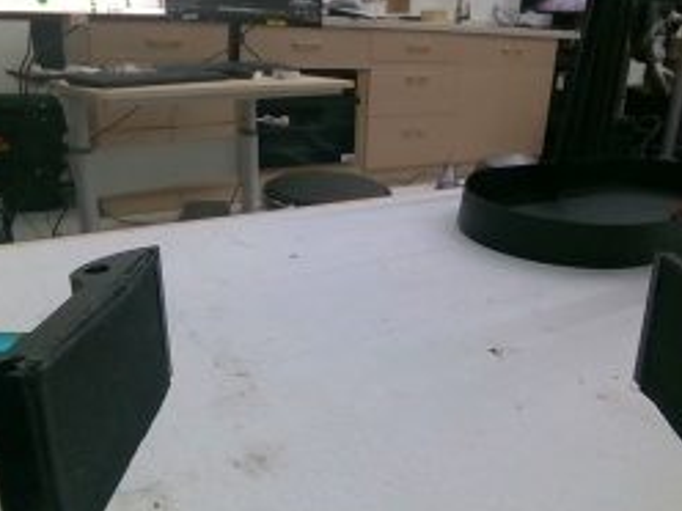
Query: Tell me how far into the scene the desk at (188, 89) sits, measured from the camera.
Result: About 4.7 feet.
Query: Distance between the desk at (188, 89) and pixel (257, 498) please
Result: About 4.5 feet.
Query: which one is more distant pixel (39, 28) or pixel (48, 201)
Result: Pixel (48, 201).
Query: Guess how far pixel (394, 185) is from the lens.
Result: About 10.5 feet.
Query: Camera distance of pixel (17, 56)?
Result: About 8.9 feet.
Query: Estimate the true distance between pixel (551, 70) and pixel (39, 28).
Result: About 8.9 feet.
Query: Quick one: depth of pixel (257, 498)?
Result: About 0.6 feet.
